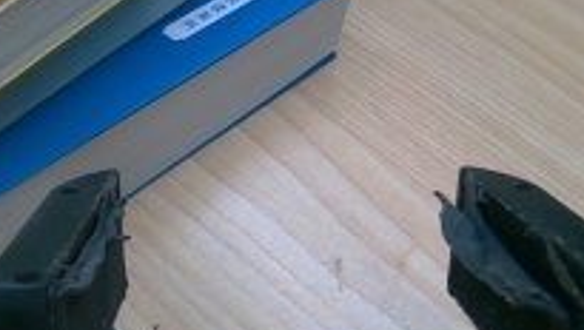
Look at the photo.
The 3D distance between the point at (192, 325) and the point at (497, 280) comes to 9.0 cm.
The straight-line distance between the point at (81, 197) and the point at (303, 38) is 11.5 cm.
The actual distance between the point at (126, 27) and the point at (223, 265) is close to 6.7 cm.
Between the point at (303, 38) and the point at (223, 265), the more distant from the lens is the point at (303, 38).
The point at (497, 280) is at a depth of 8.2 cm.
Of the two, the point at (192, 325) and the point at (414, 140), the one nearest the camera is the point at (192, 325).
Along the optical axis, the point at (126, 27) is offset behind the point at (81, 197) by 6.7 cm.
